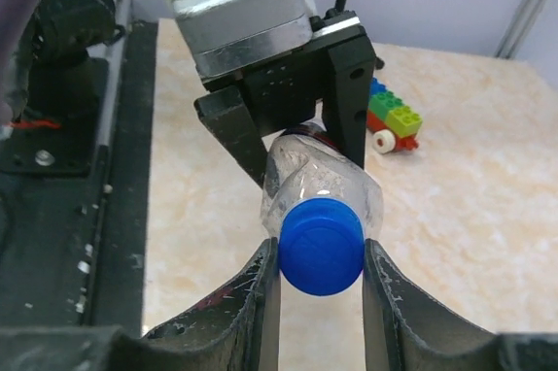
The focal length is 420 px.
The real-world width of the blue cap at (320, 235) is close to 0.03 meters.
The bottle at (343, 222) lies at roughly 0.14 meters from the camera.
The scene depth at the blue cap at (320, 235) is 0.14 meters.
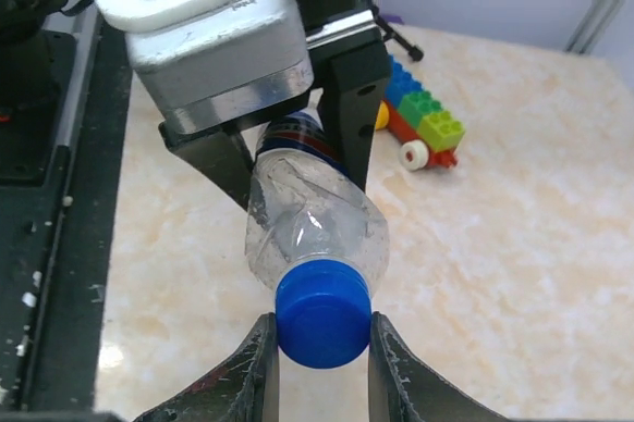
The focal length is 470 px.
The real-world width of the bottle at (316, 239) is close to 0.06 meters.
The label at (294, 131) lies at roughly 0.21 meters from the camera.
The scene depth at the bottle at (316, 239) is 0.16 meters.
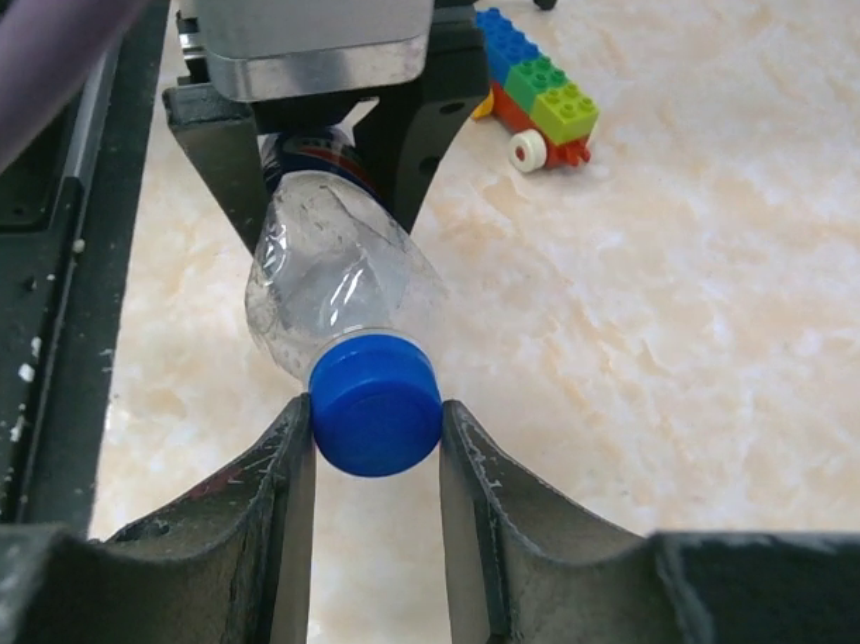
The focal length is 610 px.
The label at (313, 151) lies at roughly 0.19 meters from the camera.
The scene depth at the blue cap at (370, 385) is 0.13 meters.
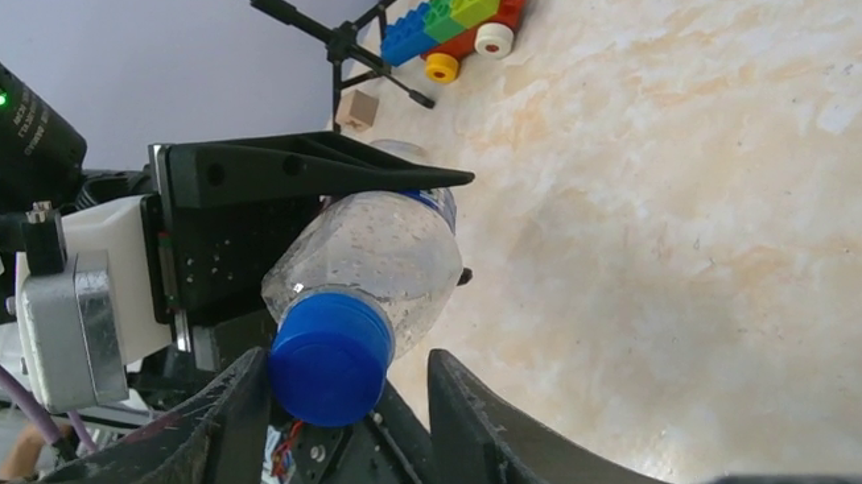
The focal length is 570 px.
The blue cap at (331, 347) lies at roughly 0.14 meters from the camera.
The scene depth at the bottle at (359, 282) is 0.16 meters.
